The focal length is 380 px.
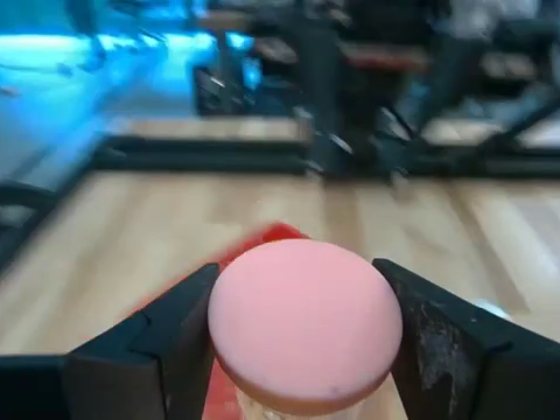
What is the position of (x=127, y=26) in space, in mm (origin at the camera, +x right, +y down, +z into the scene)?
(-1792, -2162, 4362)

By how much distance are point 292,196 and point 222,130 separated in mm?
224

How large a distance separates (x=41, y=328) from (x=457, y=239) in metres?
0.41

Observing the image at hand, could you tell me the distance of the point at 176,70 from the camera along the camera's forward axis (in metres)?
3.90

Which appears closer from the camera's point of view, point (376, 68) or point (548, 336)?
point (376, 68)

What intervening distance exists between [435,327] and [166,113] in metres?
3.13

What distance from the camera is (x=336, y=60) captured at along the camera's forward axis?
228 millimetres

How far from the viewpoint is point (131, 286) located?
35.1 centimetres

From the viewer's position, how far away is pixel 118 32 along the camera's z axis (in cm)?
438.3

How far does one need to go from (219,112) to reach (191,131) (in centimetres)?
158.8

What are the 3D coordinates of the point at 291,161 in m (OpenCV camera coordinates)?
(0.014, -0.066, 0.514)

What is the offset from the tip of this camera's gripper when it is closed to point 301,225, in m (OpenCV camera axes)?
(0.018, -0.003, 0.315)

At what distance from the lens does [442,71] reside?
0.710 ft

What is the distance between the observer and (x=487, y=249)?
38.9cm

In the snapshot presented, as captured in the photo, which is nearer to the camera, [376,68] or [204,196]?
[376,68]

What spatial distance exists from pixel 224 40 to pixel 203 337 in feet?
5.94

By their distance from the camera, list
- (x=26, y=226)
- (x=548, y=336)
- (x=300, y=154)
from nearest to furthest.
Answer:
1. (x=548, y=336)
2. (x=26, y=226)
3. (x=300, y=154)

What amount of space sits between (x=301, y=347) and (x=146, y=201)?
42.8 cm

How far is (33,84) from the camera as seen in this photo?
3555mm

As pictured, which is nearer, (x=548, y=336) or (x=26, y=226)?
(x=548, y=336)

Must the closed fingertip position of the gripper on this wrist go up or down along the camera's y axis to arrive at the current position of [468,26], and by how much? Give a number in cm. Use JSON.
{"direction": "up", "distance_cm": 12.4}

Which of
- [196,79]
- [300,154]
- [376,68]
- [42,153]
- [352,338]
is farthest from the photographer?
[42,153]

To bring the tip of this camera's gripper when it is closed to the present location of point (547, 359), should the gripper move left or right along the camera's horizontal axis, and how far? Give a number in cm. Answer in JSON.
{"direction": "right", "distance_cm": 3.3}

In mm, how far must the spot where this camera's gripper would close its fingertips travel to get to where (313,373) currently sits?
38

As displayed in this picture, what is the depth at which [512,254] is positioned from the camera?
15.07 inches

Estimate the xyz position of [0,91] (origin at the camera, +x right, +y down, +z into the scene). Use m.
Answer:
(-2.608, -1.107, 3.397)

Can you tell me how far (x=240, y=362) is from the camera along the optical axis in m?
0.07
